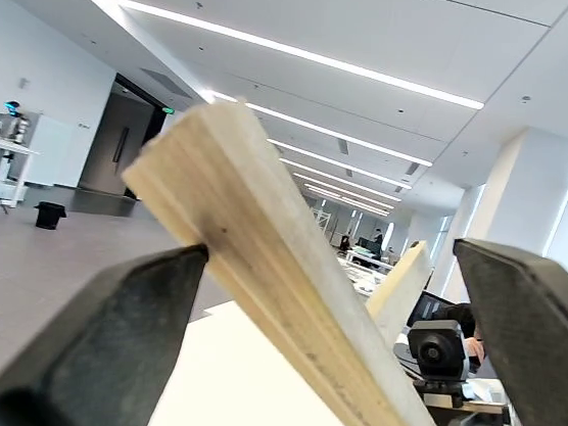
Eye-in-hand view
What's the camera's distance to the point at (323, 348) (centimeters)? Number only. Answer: 10.8
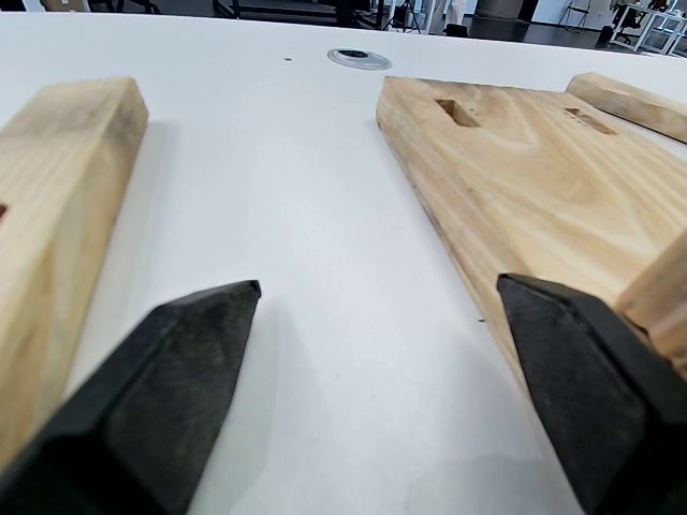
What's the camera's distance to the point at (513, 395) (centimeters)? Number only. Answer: 10.4
